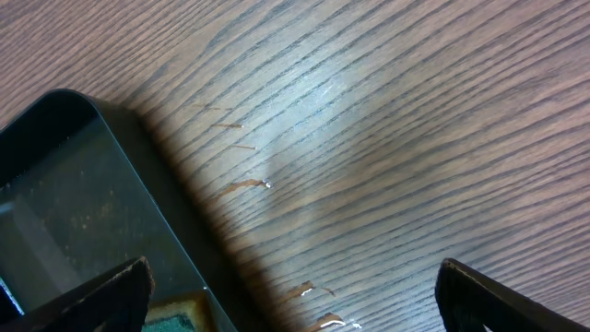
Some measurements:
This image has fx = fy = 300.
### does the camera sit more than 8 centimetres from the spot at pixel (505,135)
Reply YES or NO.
YES

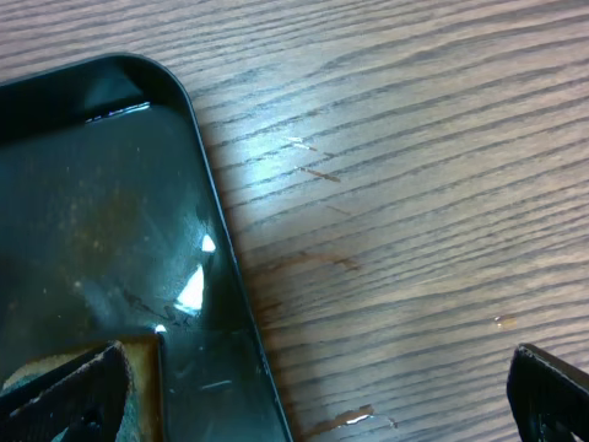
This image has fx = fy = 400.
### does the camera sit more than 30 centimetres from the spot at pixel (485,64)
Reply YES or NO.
NO

